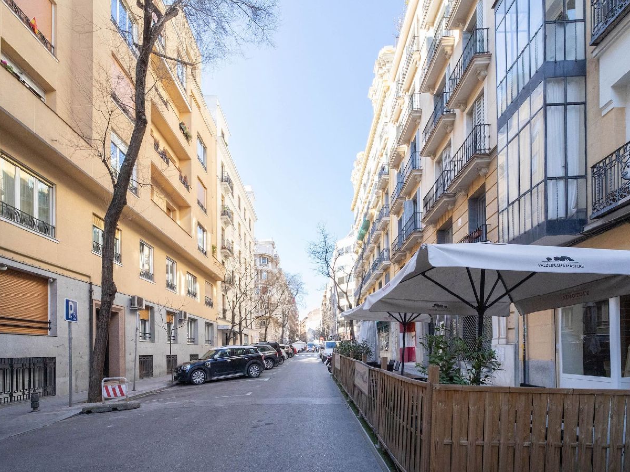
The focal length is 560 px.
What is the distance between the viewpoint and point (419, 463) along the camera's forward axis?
5.16 metres

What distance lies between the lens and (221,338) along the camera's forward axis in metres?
46.9

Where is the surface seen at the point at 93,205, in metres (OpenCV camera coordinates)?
(-7.83, -1.07, 19.63)

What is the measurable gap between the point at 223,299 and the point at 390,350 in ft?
56.2

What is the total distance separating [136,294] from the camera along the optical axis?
23.7 m

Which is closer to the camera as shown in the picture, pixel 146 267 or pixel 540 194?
pixel 540 194

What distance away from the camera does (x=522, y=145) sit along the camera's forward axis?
13.1 meters

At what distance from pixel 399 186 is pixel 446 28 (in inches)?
524

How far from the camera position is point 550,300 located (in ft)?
25.4

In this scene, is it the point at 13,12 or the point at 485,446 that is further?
the point at 13,12

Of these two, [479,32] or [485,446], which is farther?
[479,32]

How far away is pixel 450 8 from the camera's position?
21364 mm

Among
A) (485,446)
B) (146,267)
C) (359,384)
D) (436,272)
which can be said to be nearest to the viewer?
(485,446)

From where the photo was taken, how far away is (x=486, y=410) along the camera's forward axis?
15.6 feet

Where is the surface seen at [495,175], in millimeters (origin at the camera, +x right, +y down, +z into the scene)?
(5152, -1712, 15879)

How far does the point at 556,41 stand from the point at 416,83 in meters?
16.5

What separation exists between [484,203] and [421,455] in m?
13.7

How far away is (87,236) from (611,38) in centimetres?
1631

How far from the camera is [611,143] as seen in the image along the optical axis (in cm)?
1050

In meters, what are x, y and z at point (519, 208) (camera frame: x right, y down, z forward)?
(4.84, -0.64, 13.21)

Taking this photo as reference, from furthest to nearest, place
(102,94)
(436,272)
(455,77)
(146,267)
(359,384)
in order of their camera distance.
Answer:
(146,267)
(455,77)
(102,94)
(359,384)
(436,272)

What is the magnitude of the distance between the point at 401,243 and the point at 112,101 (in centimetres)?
1647

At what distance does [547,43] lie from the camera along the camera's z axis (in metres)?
12.0
